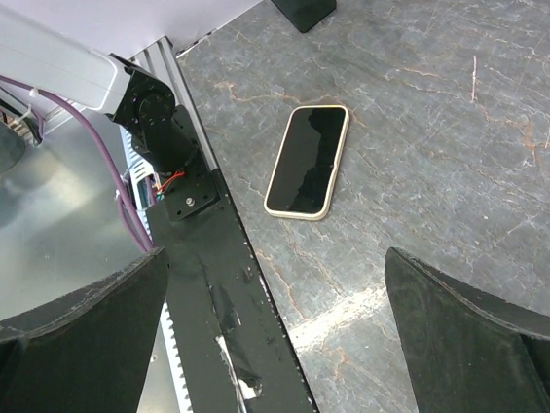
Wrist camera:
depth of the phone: 44.3 centimeters.
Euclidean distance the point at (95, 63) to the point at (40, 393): 37.5 centimeters.
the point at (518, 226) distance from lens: 33.6 centimeters.
